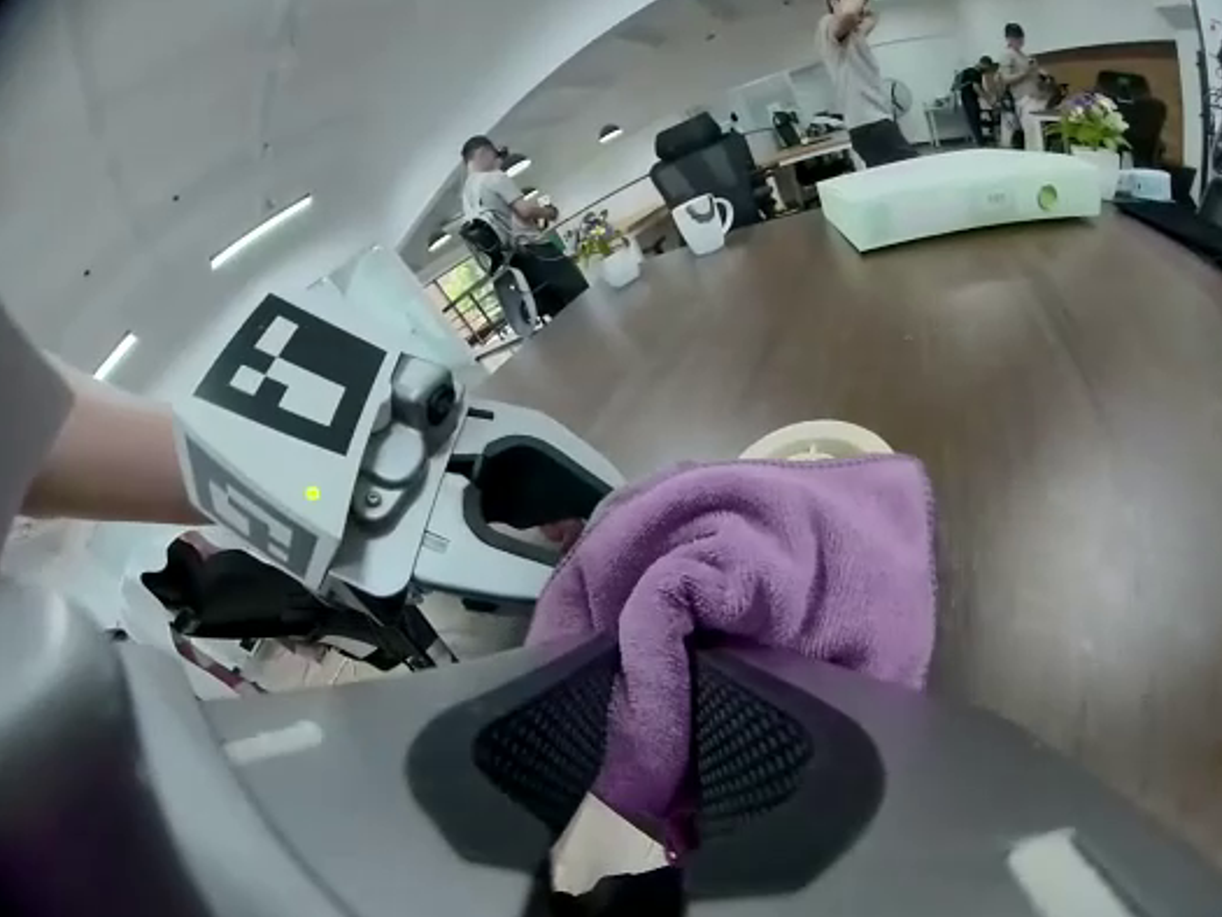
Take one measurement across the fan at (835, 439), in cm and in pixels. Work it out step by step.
Physical span ≈ 5.3 cm
Edge pixels: (757, 439), (885, 439)
Apparent span = 885 - 757 = 128 px
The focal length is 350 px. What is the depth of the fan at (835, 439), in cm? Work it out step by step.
Distance from the camera = focal length · physical span / apparent span = 350 · 5.3 / 128 = 14.5 cm
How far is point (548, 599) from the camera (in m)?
0.118
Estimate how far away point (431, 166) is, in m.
2.743
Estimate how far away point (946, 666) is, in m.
0.093
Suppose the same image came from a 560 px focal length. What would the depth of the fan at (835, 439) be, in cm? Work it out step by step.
Distance from the camera = focal length · physical span / apparent span = 560 · 5.3 / 128 = 23.2 cm
